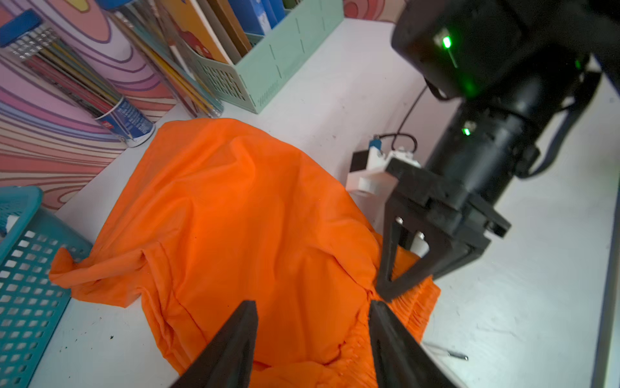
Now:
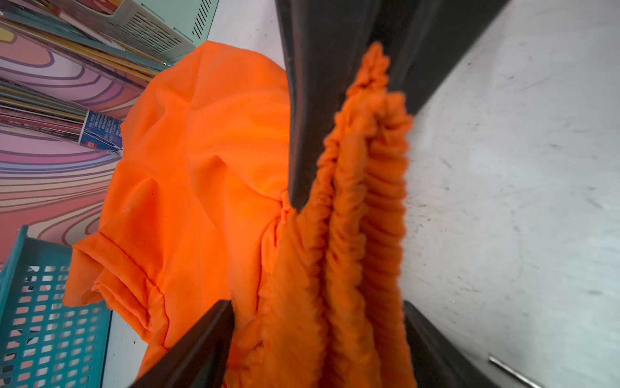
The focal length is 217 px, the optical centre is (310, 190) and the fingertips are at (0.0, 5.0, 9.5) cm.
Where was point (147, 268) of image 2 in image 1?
[174, 281]
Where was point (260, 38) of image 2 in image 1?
[314, 145]
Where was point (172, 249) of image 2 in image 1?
[202, 271]
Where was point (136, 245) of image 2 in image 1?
[176, 260]
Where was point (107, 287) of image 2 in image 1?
[147, 292]
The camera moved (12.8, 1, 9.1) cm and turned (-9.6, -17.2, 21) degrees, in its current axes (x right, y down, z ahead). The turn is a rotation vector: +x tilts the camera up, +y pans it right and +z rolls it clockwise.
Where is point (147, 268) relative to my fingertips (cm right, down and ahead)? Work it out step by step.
In image 1: (174, 281)
Lens distortion: small
With the camera's turn undone = (174, 281) rotated by (9.6, 17.2, -21) degrees = (284, 259)
Parallax in x = 284 - 147 = 137 px
Pixels from centre = 284 - 310 = -26 px
Depth = (focal length × move right - pixels from centre × move ahead) / parallax = (217 × 12.8 - (-26) × 9.1) / 137 = (2777.6 - (-236.6)) / 137 = 3014.2 / 137 = 22.0 cm
Right of the camera ≈ -16.6 cm
Down from the camera ≈ 7.4 cm
Offset = (right, down, depth) - fingertips = (-16.6, 7.4, 22.0) - (0.0, 5.0, 9.5) = (-16.6, 2.4, 12.5) cm
Would the fingertips close on that exact spot? no
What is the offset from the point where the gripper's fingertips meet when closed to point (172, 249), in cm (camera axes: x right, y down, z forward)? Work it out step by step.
In image 1: (202, 271)
Lens distortion: small
With the camera's turn undone = (202, 271) rotated by (9.6, 17.2, -21) degrees = (301, 246)
Parallax in x = 301 - 172 = 129 px
Pixels from centre = 301 - 310 = -9 px
Depth = (focal length × move right - pixels from centre × move ahead) / parallax = (217 × 12.8 - (-9) × 9.1) / 129 = (2777.6 - (-81.9)) / 129 = 2859.5 / 129 = 22.2 cm
Right of the camera ≈ -14.1 cm
Down from the camera ≈ 5.6 cm
Offset = (right, down, depth) - fingertips = (-14.1, 5.6, 22.2) - (0.0, 5.0, 9.5) = (-14.1, 0.6, 12.7) cm
Would the fingertips close on that exact spot? no
